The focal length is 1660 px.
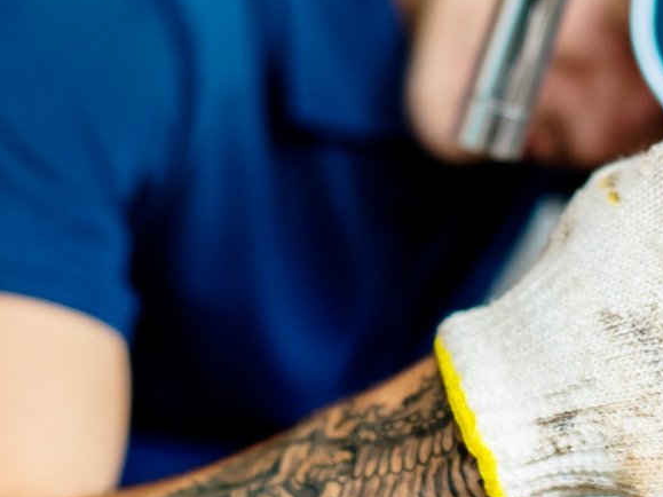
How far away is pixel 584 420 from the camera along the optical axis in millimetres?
579

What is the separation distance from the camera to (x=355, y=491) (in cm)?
66

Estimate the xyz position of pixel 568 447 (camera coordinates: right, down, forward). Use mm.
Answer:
(85, 71, 587)

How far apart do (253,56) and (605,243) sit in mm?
482

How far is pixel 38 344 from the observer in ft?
2.60

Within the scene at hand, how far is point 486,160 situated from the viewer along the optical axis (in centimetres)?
113

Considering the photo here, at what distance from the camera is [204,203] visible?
1.02m

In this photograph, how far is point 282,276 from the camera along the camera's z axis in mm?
1095

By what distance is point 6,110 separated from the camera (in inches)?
33.6

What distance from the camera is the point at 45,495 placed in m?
0.75

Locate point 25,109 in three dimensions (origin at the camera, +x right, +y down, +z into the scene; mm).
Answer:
(-154, -70, 860)

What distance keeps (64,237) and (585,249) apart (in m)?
0.33

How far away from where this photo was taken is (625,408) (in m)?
0.57

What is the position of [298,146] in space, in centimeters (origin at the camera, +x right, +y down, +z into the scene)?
(-2, -7, 108)

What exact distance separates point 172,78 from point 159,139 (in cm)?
4

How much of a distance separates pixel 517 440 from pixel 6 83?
1.26 ft

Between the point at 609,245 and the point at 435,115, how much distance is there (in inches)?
17.9
